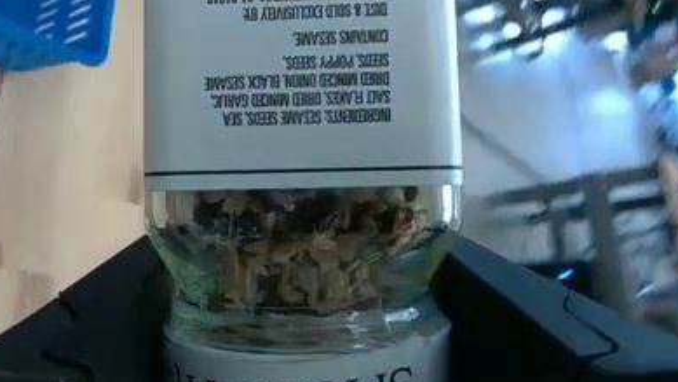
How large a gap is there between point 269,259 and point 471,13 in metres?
3.62

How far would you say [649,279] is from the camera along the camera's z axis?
9.276ft

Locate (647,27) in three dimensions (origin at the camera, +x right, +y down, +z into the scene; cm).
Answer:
(160.1, -86.6, 318.2)

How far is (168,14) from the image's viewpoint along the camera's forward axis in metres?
0.07

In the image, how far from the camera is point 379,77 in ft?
0.23

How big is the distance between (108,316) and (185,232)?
0.045 ft

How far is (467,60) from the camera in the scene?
3361mm

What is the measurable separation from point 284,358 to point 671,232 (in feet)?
9.98

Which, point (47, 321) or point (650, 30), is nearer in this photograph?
point (47, 321)

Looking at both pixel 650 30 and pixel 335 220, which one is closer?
pixel 335 220

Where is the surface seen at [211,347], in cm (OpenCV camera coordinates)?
(-1.6, 2.0, 7.2)

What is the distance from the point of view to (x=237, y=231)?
71mm

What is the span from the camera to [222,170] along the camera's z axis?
0.07 meters

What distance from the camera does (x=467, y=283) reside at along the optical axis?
0.09 meters

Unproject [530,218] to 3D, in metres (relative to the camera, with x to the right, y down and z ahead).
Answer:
(0.974, 0.138, 3.125)

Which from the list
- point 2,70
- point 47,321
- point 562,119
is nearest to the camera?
point 47,321

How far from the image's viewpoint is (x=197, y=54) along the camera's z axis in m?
0.07

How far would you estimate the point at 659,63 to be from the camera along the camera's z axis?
3.19m

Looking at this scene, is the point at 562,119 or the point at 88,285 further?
the point at 562,119

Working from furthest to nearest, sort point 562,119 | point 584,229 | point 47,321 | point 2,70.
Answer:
point 562,119, point 584,229, point 2,70, point 47,321

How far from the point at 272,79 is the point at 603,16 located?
3.57m

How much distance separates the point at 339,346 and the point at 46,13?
0.857 feet

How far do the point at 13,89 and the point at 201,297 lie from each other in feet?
0.77
